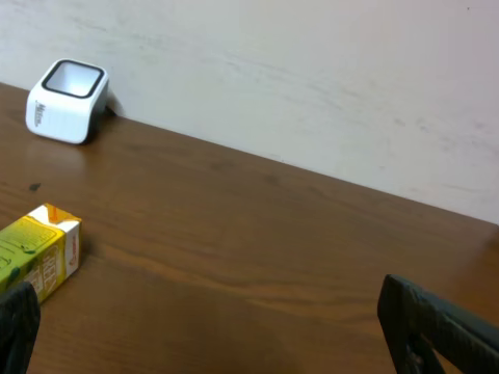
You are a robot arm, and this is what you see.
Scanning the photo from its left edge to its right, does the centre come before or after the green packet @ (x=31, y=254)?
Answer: after
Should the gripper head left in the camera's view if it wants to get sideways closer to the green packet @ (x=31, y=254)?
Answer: yes
